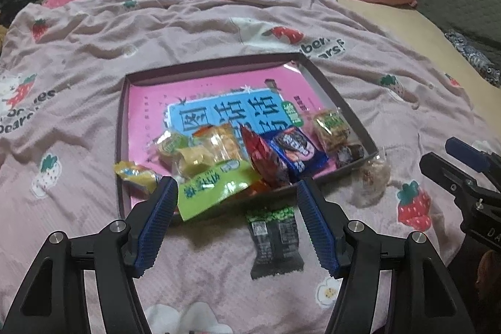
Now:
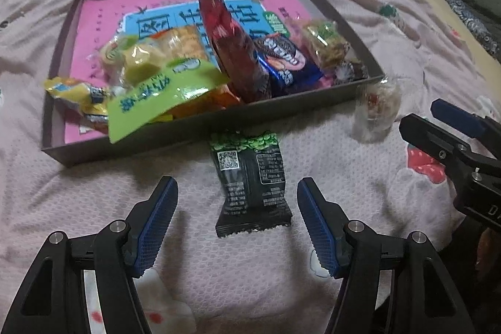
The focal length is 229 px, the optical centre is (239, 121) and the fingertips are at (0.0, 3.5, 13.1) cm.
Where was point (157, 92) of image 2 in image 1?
[211, 185]
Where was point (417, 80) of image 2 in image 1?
[411, 145]
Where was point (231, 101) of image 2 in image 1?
[260, 186]
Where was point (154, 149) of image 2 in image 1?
[205, 220]
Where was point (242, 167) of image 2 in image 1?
[269, 233]
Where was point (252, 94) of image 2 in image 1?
[276, 182]
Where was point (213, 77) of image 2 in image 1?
[249, 173]
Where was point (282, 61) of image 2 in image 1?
[297, 153]
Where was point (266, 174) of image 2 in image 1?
[286, 236]
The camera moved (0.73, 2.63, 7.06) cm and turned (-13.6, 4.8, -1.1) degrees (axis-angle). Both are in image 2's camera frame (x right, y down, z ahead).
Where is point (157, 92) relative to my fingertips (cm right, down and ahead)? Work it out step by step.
Same point in image 1: (211, 185)
Lens distortion: too large to triangulate
Estimated depth: about 13.1 cm
Right of the camera: about -5.0 cm
Down from the camera: about -1.7 cm
Offset = (right, down, depth) - fingertips = (-5.0, -1.7, 13.1) - (0.0, 3.5, 13.1) = (-5.0, -5.2, 0.0) cm
If I closed now, would that point be between the fingertips? no
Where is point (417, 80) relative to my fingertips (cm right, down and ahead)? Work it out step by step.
Same point in image 1: (411, 145)
Lens distortion: too large to triangulate
Estimated depth: about 22.7 cm
Right of the camera: about 23.1 cm
Down from the camera: about -5.3 cm
Offset = (right, down, depth) - fingertips = (23.1, -5.3, 22.7) - (0.0, 3.5, 13.1) = (23.1, -8.8, 9.6) cm
If I closed now, would that point be between the fingertips? no
